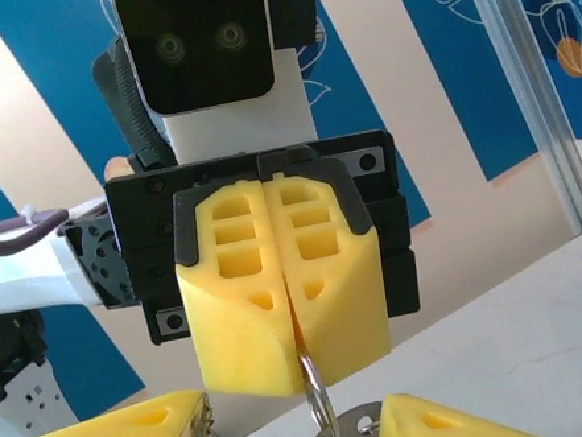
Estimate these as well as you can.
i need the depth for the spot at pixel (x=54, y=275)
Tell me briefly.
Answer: Estimated at 32.2 cm.
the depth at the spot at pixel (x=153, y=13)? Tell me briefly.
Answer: The spot at pixel (x=153, y=13) sits about 14.4 cm away.
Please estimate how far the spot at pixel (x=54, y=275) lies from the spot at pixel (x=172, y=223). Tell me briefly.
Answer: Looks like 18.7 cm.
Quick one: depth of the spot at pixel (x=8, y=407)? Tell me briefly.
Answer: Roughly 42.8 cm from the viewpoint.
